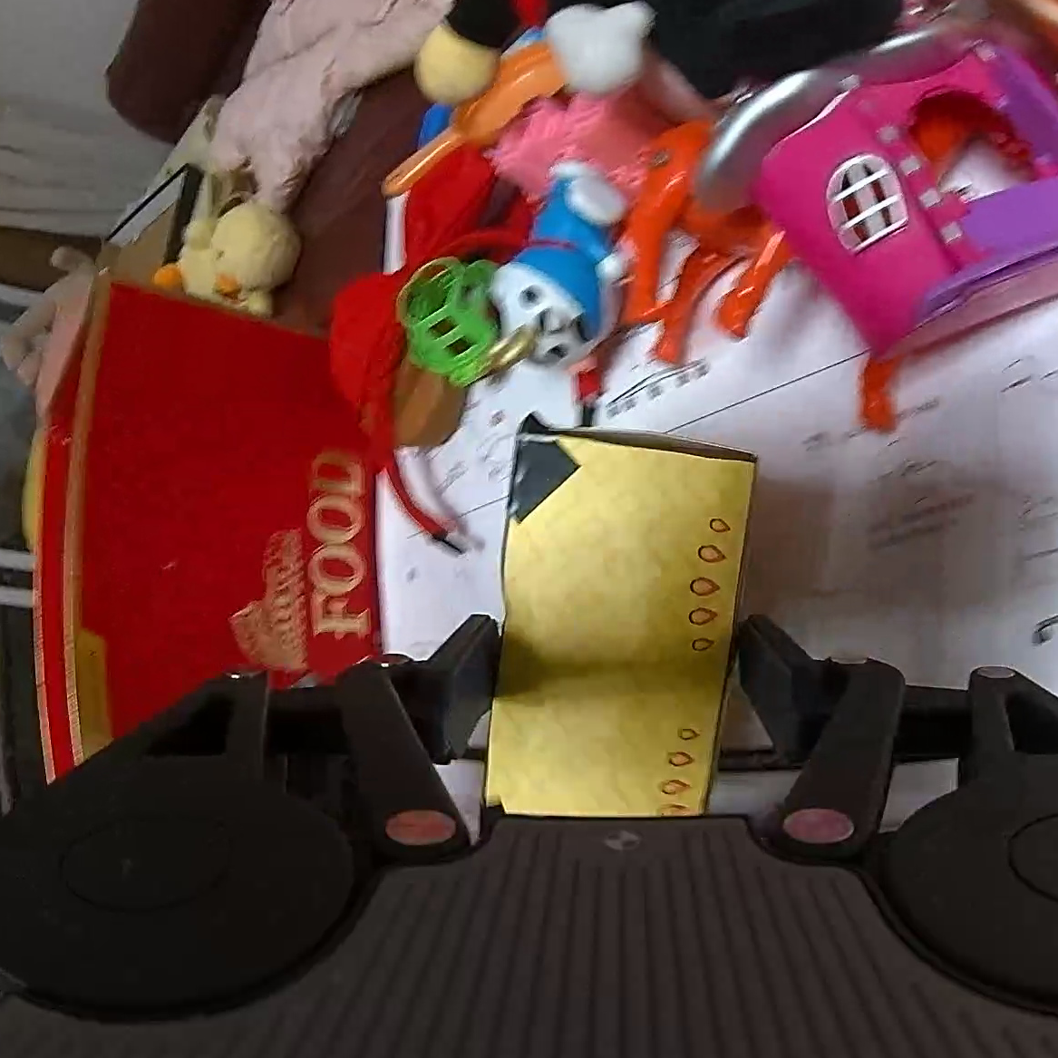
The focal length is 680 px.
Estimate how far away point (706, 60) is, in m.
0.19
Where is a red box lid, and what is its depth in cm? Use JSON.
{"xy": [197, 515], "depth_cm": 32.7}
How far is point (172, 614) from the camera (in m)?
0.30
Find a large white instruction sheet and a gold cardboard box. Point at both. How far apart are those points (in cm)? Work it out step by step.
Large white instruction sheet: pixel (1012, 515), depth ≈ 17.4 cm
Gold cardboard box: pixel (630, 598), depth ≈ 12.6 cm
Gap across the image ≈ 11.2 cm
Depth gap = 17.4 − 12.6 = 4.8 cm
Distance = √(gap across the image² + depth gap²) = √(11.2² + 4.8²) = 12.2 cm
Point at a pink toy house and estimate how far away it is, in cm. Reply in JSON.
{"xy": [939, 216], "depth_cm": 13.7}
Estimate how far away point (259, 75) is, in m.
0.74
